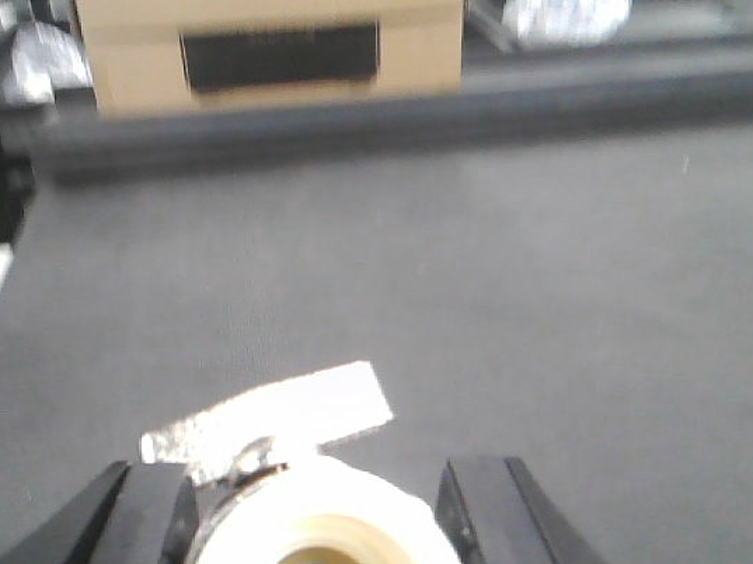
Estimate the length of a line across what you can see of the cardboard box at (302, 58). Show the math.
Physical span: about 45.9 cm
Opposite edges: (90, 58), (460, 58)
Span in the image = 460 - 90 = 370 px
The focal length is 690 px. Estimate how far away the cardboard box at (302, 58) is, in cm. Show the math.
Depth = focal length * physical span / span in the image = 690 * 45.9 / 370 = 85.6 cm
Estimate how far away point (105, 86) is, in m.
0.846
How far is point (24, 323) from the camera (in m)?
0.659
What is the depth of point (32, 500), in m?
0.488
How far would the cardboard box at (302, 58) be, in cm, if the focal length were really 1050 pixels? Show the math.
Depth = focal length * physical span / span in the image = 1050 * 45.9 / 370 = 130.3 cm
